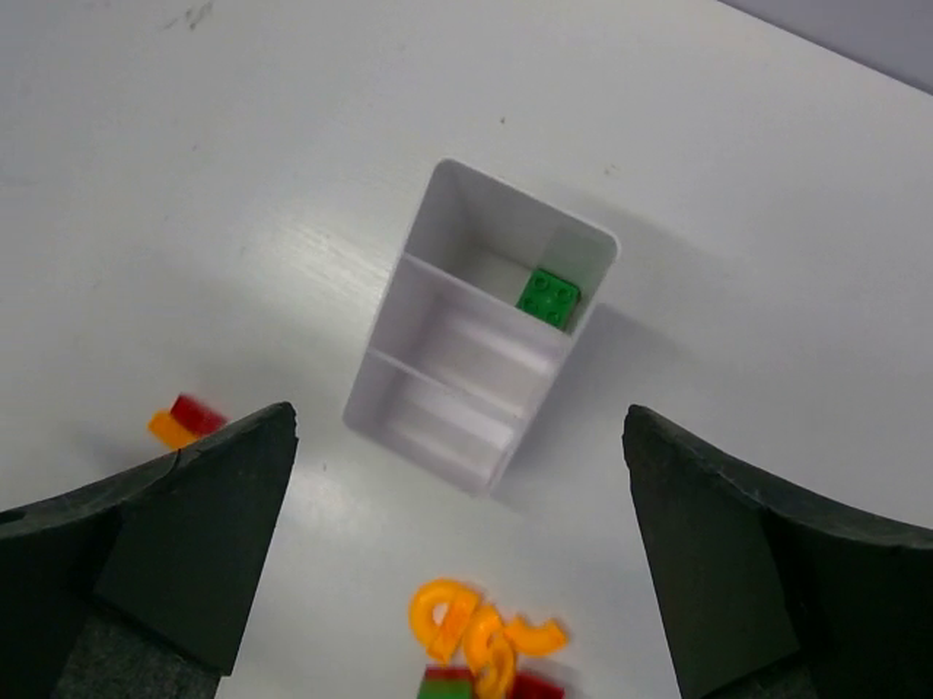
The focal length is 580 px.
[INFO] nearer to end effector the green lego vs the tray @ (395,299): tray
